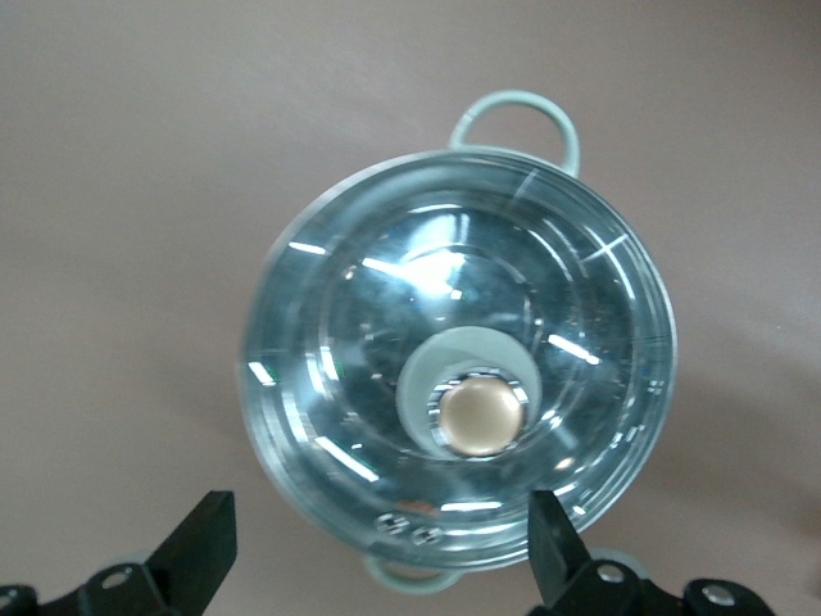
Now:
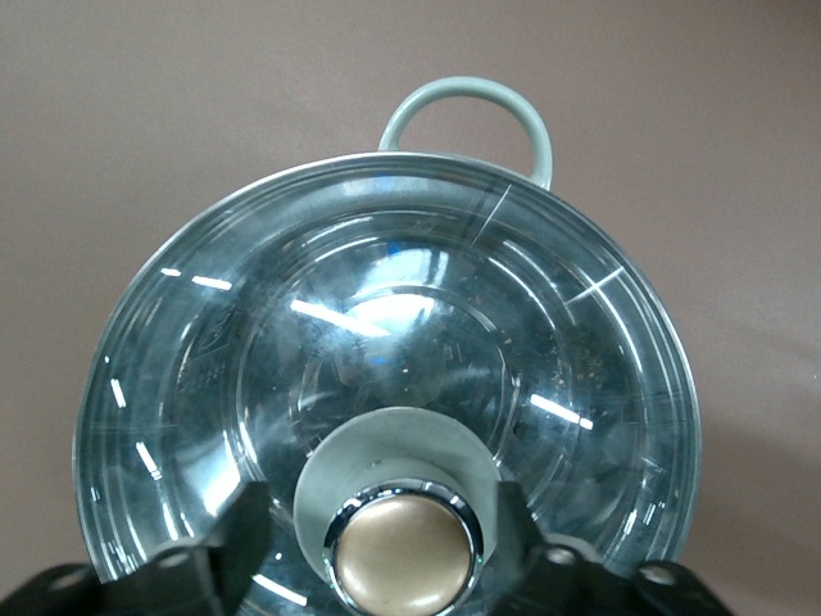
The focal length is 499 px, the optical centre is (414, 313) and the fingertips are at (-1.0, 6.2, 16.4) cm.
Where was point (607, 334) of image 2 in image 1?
[611, 286]
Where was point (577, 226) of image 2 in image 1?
[595, 204]
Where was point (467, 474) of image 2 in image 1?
[517, 371]
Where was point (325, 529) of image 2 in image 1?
[425, 403]
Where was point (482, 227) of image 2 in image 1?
[521, 203]
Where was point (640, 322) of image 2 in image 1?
[638, 277]
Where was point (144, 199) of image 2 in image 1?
[237, 170]
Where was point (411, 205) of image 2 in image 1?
[467, 186]
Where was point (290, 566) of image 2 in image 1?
[368, 451]
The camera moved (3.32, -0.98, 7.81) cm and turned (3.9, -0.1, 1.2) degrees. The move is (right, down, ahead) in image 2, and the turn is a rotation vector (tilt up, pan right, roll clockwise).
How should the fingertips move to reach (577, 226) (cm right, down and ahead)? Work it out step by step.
In image 1: (595, 204)
Lens distortion: small
Without the rotation = (595, 204) rotated by (-3.9, 0.1, -1.2) degrees = (592, 235)
Disparity in x = 592 − 577 = 15 px
Pixels from centre = 592 − 414 = 178 px
Depth = (focal length × move right − pixels from centre × move ahead) / disparity = (499 × 3.32 − 178 × 7.81) / 15 = (1656.68 − 1390.18) / 15 = 266.5 / 15 = 17.8 cm
Right of the camera = (x − centre x) × depth / focal length = (577 − 414) × 17.8 / 499 = 5.8 cm
Down from the camera = (y − centre y) × depth / focal length = (226 − 313) × 17.8 / 499 = -3.1 cm
Offset = (right, down, depth) − fingertips = (5.8, -3.1, 17.8) − (-1.0, 6.2, 16.4) = (6.8, -9.3, 1.4) cm
If I closed now, would that point be between the fingertips? no
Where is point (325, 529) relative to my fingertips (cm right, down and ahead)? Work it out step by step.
In image 1: (425, 403)
Lens distortion: small
Without the rotation = (425, 403) rotated by (-3.9, 0.1, -1.2) degrees = (428, 438)
Disparity in x = 428 − 325 = 103 px
Pixels from centre = 428 − 414 = 14 px
Depth = (focal length × move right − pixels from centre × move ahead) / disparity = (499 × 3.32 − 14 × 7.81) / 103 = (1656.68 − 109.34) / 103 = 1547.34 / 103 = 15.0 cm
Right of the camera = (x − centre x) × depth / focal length = (325 − 414) × 15.0 / 499 = -2.7 cm
Down from the camera = (y − centre y) × depth / focal length = (529 − 313) × 15.0 / 499 = 6.5 cm
Offset = (right, down, depth) − fingertips = (-2.7, 6.5, 15.0) − (-1.0, 6.2, 16.4) = (-1.7, 0.3, -1.4) cm
If I closed now, would that point be between the fingertips? yes
